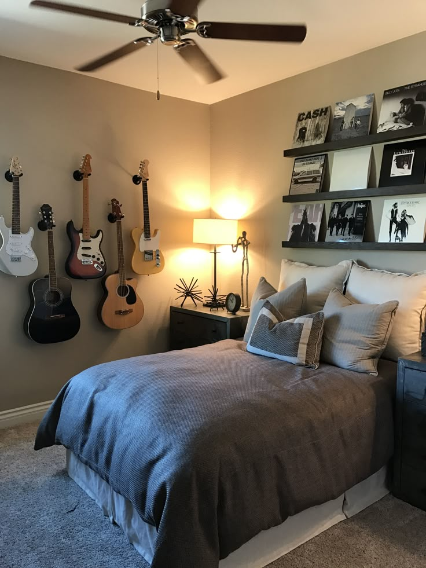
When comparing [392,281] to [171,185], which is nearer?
[392,281]

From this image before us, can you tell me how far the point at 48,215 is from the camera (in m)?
3.31

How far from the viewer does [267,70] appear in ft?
11.2

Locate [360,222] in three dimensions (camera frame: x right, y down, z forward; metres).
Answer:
(0.95, -0.39, 3.12)

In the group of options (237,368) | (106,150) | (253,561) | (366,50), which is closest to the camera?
(253,561)

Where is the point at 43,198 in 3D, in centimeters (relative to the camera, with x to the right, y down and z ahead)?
(-118, -60, 338)

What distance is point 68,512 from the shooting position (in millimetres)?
2318

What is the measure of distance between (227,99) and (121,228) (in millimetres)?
1455

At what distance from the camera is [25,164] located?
10.8ft

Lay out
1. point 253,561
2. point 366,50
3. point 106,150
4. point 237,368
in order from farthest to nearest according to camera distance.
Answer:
point 106,150 > point 366,50 > point 237,368 > point 253,561

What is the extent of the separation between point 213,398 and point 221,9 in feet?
6.39

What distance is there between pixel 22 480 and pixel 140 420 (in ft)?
3.64

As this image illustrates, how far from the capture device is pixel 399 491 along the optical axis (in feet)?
7.86

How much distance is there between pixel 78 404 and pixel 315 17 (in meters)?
2.34

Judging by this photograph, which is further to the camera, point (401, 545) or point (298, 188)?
point (298, 188)

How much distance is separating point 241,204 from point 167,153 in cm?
75

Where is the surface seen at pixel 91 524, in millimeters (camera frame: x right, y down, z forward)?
(-556, 1102, 2227)

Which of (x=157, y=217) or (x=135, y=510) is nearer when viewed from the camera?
(x=135, y=510)

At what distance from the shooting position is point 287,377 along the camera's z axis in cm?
235

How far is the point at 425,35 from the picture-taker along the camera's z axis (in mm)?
2791

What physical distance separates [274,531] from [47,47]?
9.68 feet

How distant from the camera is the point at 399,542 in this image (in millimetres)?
2082

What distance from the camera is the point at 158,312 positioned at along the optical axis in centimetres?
409
